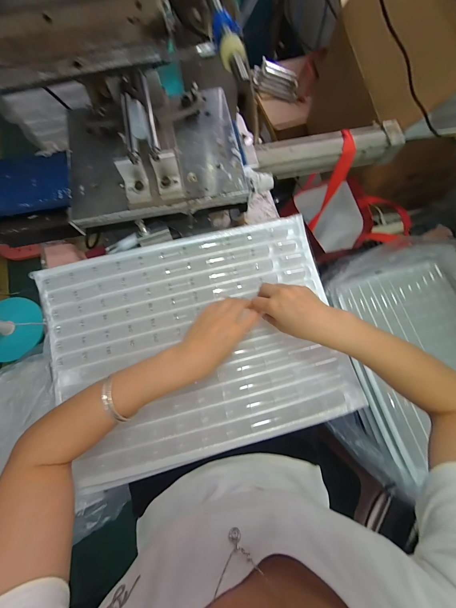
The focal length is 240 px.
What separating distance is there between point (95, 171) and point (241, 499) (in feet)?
1.485

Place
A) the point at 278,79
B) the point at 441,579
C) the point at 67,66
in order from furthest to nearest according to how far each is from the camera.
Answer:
the point at 278,79, the point at 67,66, the point at 441,579

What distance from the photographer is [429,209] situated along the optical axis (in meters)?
0.820

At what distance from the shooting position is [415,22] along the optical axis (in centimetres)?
52.5

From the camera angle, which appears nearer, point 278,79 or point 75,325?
point 75,325

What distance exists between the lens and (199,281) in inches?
16.32

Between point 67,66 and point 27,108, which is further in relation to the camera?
point 27,108

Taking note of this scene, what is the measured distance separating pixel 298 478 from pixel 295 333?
0.231 meters

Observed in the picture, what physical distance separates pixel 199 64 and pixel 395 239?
583mm

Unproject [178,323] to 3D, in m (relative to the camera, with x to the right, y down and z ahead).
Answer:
(-0.081, 0.032, 0.395)

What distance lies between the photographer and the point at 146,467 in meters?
0.357

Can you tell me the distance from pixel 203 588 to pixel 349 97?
3.714 feet

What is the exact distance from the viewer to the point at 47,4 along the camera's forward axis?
0.596 ft

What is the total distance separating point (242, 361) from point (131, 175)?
0.310 metres

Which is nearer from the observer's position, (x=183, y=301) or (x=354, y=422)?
(x=183, y=301)

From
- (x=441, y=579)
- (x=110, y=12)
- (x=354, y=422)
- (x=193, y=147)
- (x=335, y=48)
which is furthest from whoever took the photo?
(x=335, y=48)

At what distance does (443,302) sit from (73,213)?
818 mm

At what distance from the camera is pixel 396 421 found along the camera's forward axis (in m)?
0.541

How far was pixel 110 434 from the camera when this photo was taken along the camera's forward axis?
35.4cm

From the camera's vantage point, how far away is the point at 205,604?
16.1 centimetres

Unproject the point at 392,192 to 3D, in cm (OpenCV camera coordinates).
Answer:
(50.0, -34.0, 73.6)

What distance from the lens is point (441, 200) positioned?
77.8 centimetres

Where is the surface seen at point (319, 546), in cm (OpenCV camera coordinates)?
(7.0, 18.4, 18.4)
